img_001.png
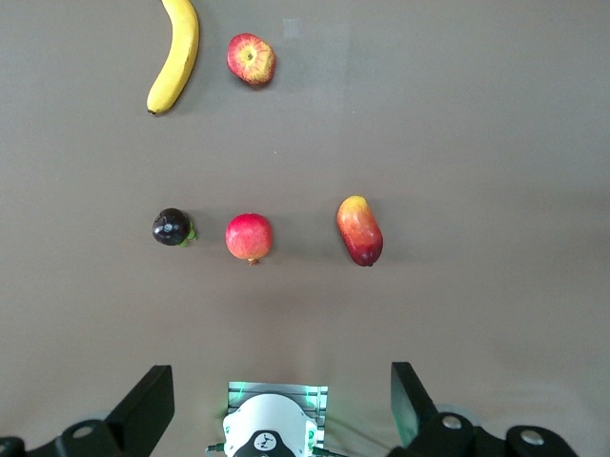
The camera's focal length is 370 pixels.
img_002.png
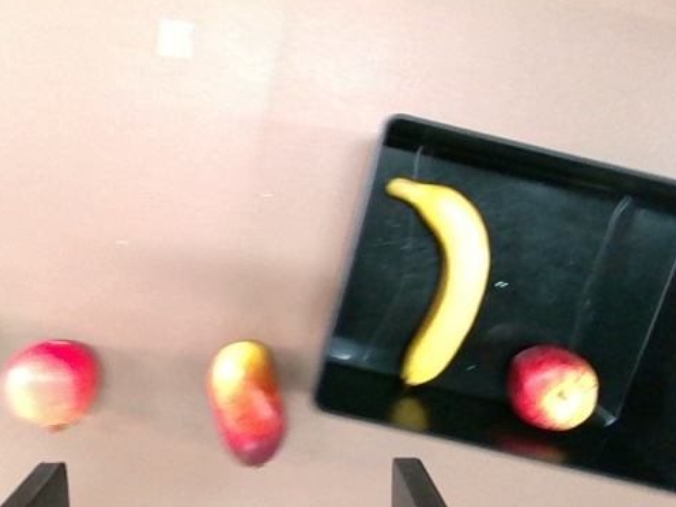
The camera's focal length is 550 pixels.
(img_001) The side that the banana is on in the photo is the left.
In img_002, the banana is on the right.
